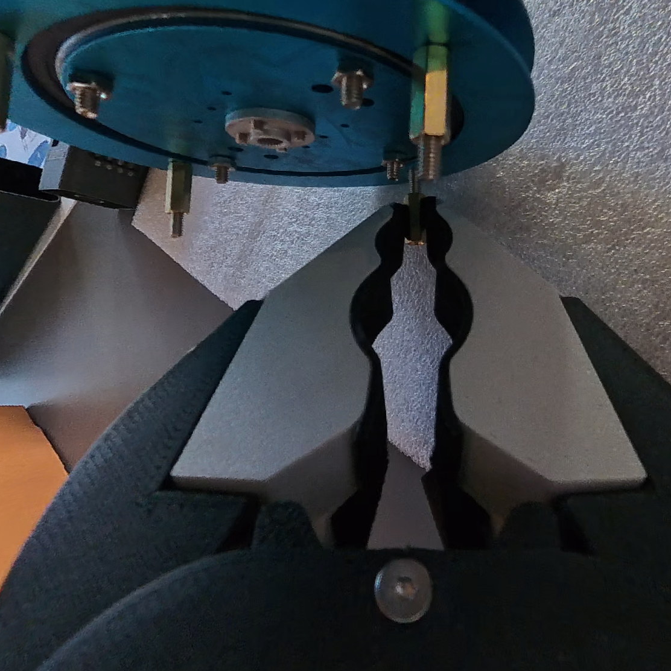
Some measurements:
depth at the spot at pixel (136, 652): 6 centimetres.
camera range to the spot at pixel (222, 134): 11 centimetres.
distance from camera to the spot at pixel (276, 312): 10 centimetres.
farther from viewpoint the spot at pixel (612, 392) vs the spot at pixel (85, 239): The spot at pixel (85, 239).
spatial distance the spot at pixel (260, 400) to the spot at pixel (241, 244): 15 centimetres.
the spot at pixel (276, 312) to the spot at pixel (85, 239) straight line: 28 centimetres.
